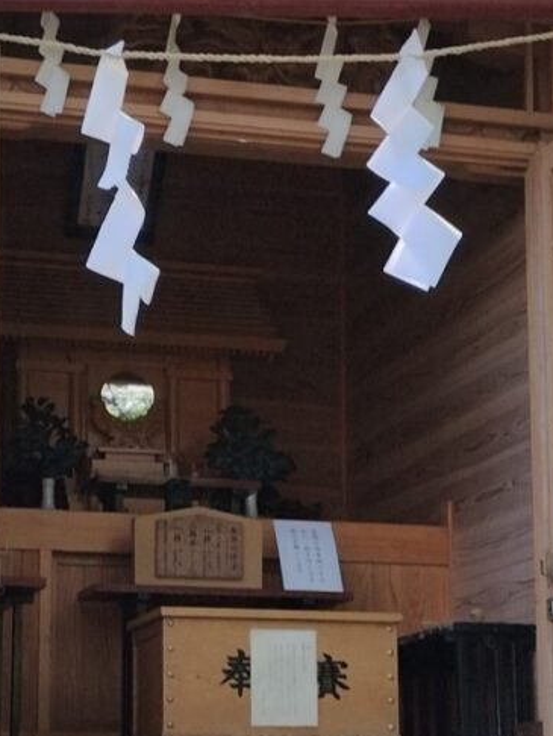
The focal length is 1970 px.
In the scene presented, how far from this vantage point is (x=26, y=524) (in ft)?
26.6

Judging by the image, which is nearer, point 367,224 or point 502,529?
point 502,529

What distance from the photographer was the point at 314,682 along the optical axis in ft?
24.1

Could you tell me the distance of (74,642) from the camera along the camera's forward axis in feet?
27.0

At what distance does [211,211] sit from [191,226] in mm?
144

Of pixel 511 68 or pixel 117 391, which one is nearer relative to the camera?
pixel 511 68

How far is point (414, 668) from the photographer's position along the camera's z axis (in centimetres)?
848

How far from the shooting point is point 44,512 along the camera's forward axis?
321 inches

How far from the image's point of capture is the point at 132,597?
26.0 ft

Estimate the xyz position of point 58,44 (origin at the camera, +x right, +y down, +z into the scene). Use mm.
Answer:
(-510, -757, 4583)

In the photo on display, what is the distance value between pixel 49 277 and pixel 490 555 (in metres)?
2.52

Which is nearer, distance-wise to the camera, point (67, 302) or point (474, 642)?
point (474, 642)

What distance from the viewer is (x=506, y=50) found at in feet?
24.5

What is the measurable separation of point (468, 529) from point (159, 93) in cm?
253

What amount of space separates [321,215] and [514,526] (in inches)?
108

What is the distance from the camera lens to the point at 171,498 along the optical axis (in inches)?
341

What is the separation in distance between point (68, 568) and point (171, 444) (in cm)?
126

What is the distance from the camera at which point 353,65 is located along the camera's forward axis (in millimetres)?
7275

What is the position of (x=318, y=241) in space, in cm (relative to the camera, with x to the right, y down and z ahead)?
(22, -65, 1011)

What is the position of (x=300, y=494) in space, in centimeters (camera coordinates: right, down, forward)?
(12, 62, 972)

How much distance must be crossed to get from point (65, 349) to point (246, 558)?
1756mm
